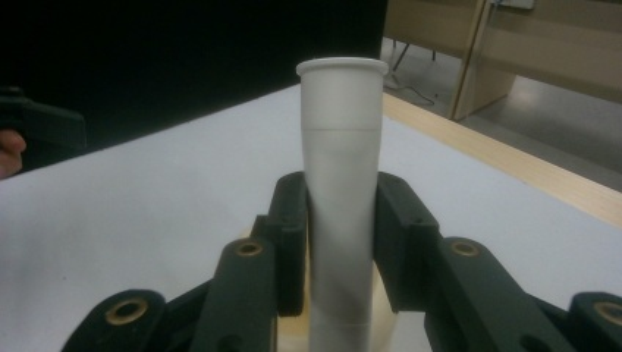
Q1. Pick the farther one: the spot at pixel <537, 244> or the white plastic tube at <344, 198>.
A1. The spot at pixel <537, 244>, I'd say.

Q2. camera to the spot at pixel <498, 176> distance pls
A2. I'd estimate 38.5 cm.

Q3. Tell me the distance between the spot at pixel <514, 28> and the white plastic tube at <344, 198>.
A3. roughly 168.7 cm

Q4. Camera-to-spot at pixel <514, 28> range?
A4. Approximately 137.2 cm.

Q5. Is the spot at pixel <408, 24> less than 300 cm from the camera?
A5. yes

